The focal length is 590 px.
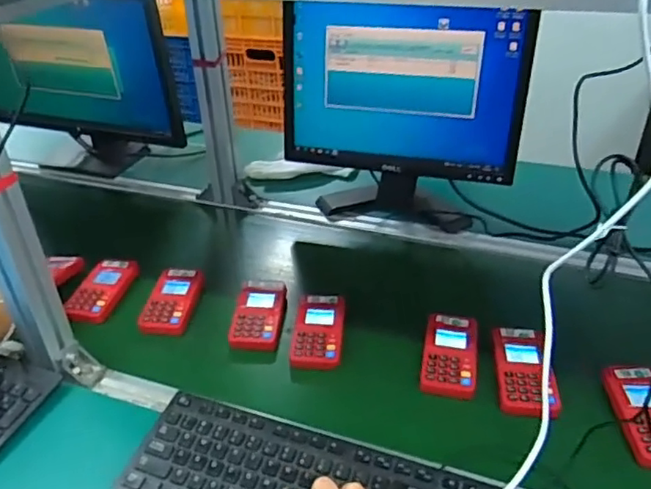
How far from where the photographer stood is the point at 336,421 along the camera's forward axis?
805 millimetres

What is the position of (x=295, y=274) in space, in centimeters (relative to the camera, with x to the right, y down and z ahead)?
(-5.3, 5.3, 101.5)

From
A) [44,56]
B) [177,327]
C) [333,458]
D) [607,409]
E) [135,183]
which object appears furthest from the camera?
[135,183]

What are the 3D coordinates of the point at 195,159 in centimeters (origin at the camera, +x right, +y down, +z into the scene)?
(-27.5, -17.9, 123.1)

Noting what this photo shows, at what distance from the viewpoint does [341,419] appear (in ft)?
2.639

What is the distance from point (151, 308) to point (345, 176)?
0.475 metres

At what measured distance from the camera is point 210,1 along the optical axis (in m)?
0.855

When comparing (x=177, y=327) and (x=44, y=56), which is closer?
(x=177, y=327)

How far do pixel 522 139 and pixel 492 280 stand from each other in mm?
210

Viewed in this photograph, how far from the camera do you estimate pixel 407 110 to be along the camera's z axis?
91.4 centimetres

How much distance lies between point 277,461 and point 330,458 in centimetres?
5.2

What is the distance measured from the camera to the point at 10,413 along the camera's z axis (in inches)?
24.92

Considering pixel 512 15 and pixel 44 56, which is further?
pixel 44 56

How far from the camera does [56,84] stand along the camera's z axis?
1.063 metres

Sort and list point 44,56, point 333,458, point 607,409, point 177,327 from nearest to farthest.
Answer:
point 333,458 → point 607,409 → point 177,327 → point 44,56

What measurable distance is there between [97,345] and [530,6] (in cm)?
73.0

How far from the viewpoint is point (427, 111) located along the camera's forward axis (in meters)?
0.907

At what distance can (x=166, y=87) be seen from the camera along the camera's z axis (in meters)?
1.008

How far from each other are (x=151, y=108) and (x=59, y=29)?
0.197 meters

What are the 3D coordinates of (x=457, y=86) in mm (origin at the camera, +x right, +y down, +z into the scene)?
(195, -233, 873)

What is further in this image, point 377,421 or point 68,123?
point 68,123

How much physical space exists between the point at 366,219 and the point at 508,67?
1.048 feet

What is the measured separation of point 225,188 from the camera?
1.024 meters
